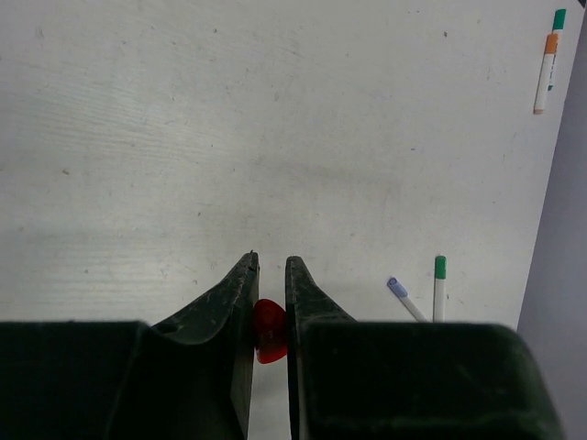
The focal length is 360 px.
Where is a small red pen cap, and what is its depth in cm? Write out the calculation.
Location: (269, 330)
Endpoints: (268, 299), (273, 362)
Apparent size = sqrt((273 - 268)^2 + (362 - 299)^2) = 63 px
Actual size ≈ 2.2 cm
Depth = focal length * actual size / apparent size = 360 * 2.2 / 63 = 12.6 cm
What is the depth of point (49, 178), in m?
0.223
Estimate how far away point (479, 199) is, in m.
0.524
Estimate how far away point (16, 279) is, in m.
0.222
